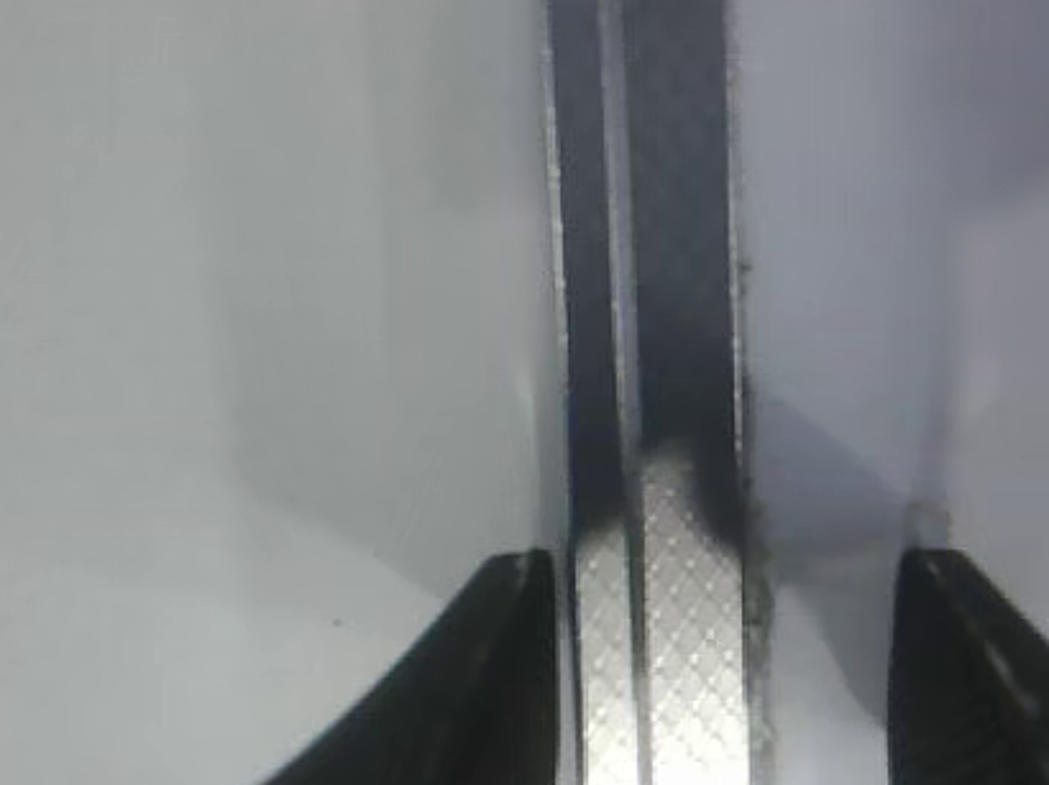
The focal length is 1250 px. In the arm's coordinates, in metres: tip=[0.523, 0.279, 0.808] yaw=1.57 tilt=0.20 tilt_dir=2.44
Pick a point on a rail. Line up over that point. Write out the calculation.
Rail: pixel (661, 763)
Spot straight below the gripper: (725, 642)
Gap right in the picture ≈ -0.006 m
Gap up in the picture ≈ -0.010 m
Picture right, in the arm's axes = (cos(yaw), sin(yaw)) = (cos(1.57), sin(1.57)) = (0.001, 1.000)
Picture up, in the arm's axes = (-sin(yaw), cos(yaw)) = (-1.000, 0.001)
Move = gap right × picture right + gap up × picture up = -0.006 × (0.001, 1.000) + (-0.010) × (-1.000, 0.001) = (0.010, -0.006) m
Goal = tip + move = (0.523, 0.279) + (0.010, -0.006) = (0.533, 0.273) m
Distance to move = √(0.010² + (-0.006)²) = 0.012 m
Lined up already (within 0.02 m)? 0.012 < 0.02, so yes
